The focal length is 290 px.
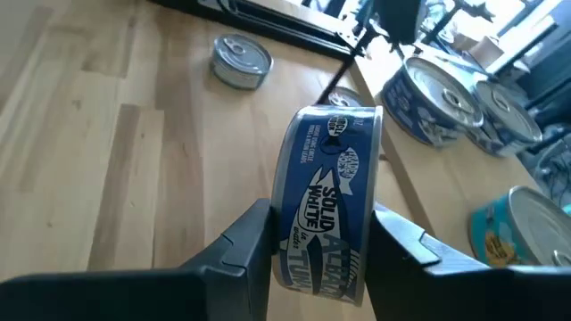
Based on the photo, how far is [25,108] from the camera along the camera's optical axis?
266 mm

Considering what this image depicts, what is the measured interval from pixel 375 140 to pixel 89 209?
25.0cm

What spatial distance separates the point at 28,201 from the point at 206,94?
0.706 feet

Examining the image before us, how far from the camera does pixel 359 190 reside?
91 mm

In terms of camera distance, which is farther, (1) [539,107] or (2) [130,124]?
(1) [539,107]

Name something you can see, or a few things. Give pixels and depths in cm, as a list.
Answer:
- blue-labelled tin [329,205]: 9.2 cm

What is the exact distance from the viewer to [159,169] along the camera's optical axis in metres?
0.29

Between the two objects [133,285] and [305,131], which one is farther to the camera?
[305,131]

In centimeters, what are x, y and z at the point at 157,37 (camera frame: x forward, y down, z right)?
(39.9, -17.2, -18.6)

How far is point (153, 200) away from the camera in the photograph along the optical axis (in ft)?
0.88

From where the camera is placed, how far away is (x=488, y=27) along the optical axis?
3.91 meters

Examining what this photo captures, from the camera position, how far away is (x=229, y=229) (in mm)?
77

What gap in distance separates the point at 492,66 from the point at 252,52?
4491 millimetres

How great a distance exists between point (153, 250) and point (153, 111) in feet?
0.53

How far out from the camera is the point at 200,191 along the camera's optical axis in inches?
11.65

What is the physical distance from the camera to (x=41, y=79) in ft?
0.95

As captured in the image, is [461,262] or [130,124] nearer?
[461,262]

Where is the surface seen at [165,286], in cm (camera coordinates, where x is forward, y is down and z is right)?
(3.5, 1.5, -1.5)
